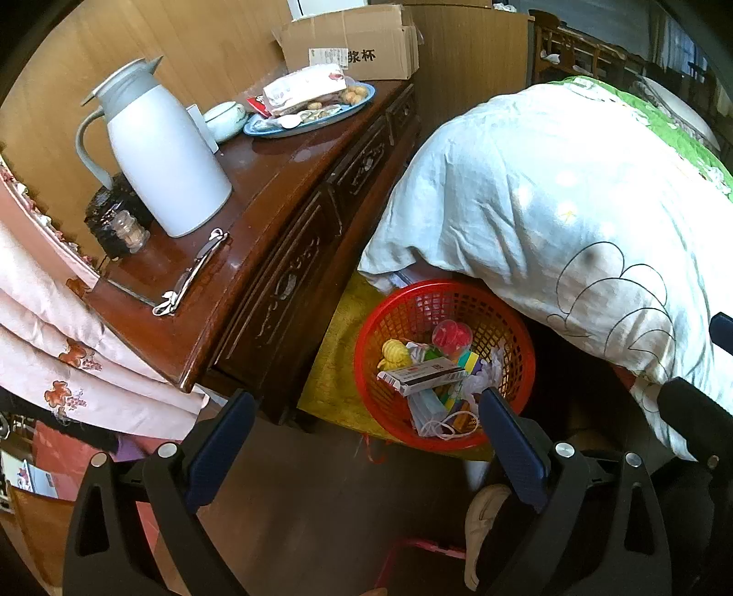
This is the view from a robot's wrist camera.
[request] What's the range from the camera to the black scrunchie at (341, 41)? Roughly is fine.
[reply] not in frame
[request] How far away from the viewer does the carved dark-wood desk at (284, 193) sit? Roughly is fine.
[reply] 37 centimeters
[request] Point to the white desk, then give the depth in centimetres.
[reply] no white desk visible
[request] Does this frame include the blanket?
[reply] yes
